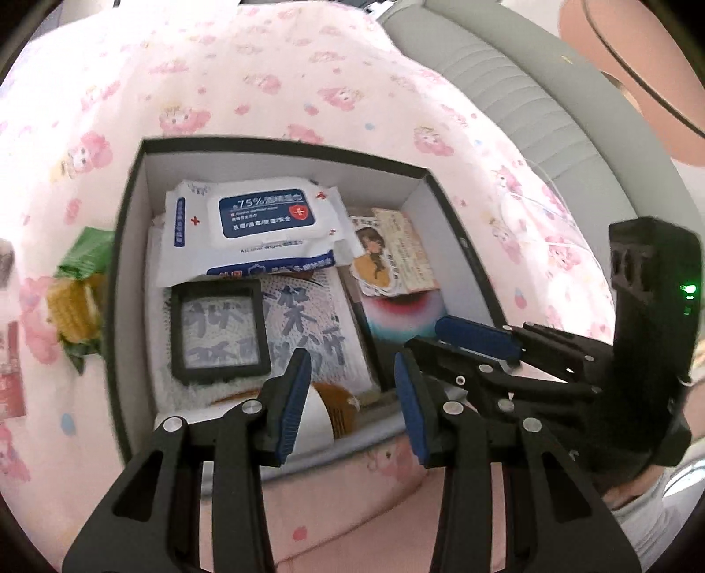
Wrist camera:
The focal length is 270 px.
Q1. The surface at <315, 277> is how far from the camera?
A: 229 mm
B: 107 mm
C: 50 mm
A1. A

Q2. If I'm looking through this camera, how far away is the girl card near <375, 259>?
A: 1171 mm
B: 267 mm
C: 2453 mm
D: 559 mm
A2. B

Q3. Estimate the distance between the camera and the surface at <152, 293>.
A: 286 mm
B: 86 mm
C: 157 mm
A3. C

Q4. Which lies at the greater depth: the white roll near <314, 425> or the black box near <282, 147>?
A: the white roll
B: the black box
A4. B

